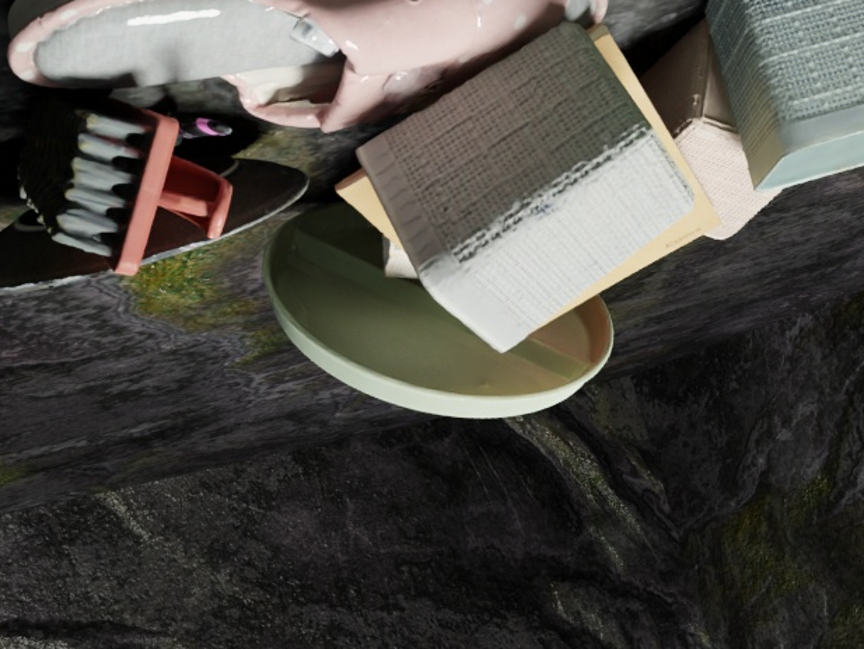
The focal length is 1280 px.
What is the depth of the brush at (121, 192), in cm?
55.4
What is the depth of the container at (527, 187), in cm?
57.4
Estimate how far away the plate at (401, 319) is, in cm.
83.0
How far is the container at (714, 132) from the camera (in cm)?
76.5
